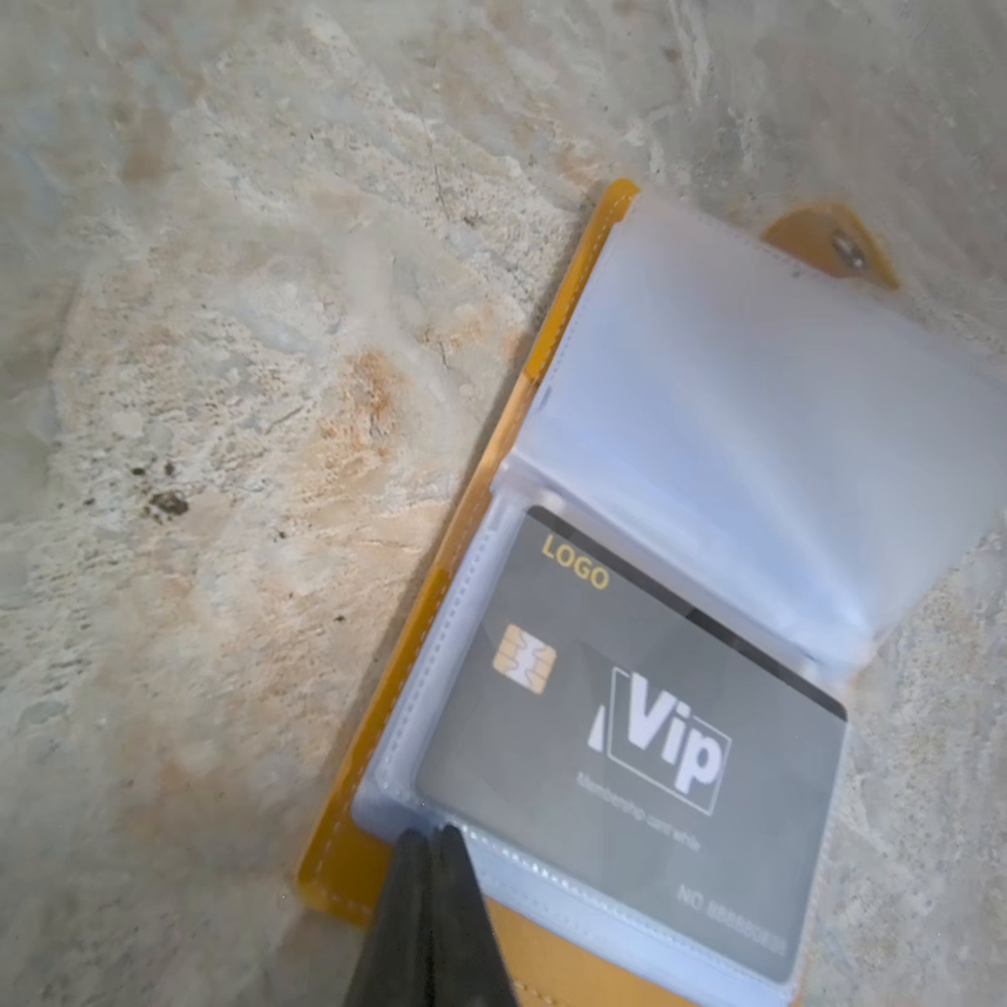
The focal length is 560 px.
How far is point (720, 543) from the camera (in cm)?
12.4
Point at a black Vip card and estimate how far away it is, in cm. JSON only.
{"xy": [632, 746], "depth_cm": 10.7}
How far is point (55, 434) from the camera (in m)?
0.10
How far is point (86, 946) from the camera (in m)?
0.09
